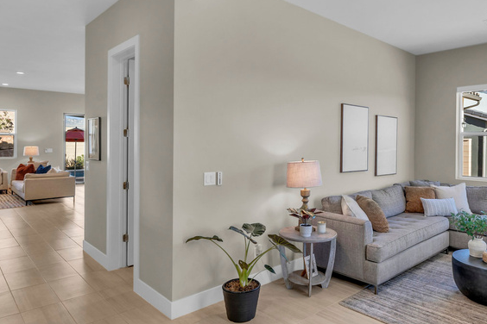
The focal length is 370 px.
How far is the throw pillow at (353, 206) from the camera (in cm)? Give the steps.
Opposite edges: (341, 196), (368, 219)
Physical size ≈ 37.9 cm
Size in pixels = sqrt((368 - 341)^2 + (219 - 196)^2) = 35 px
Distance from the camera = focal length * physical size / size in pixels = 370 * 37.9 / 35 = 400.7 cm
